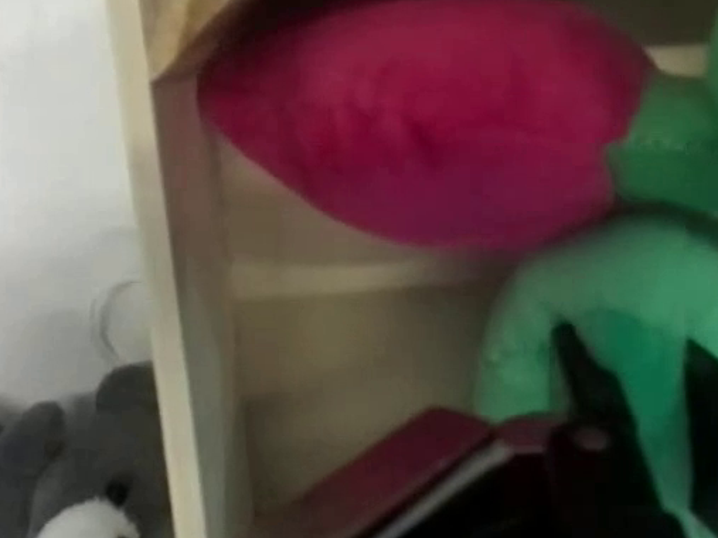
Range to the box at (160, 248)? 6.1 inches
For my depth test, please say which of the spot at (305, 382) and the spot at (130, 99) is the farther object. The spot at (305, 382)
I'd like the distance from the camera to the pink plush at (432, 113). 6.2 inches
Is the green plushie at (636, 262) more remote from the camera than the spot at (94, 266)? (Y/N) N
Give the depth of the spot at (669, 94) relative to the camera. 6.1 inches
How much further from the camera does the spot at (3, 411) appear to be than the spot at (482, 484)? 4.1 inches
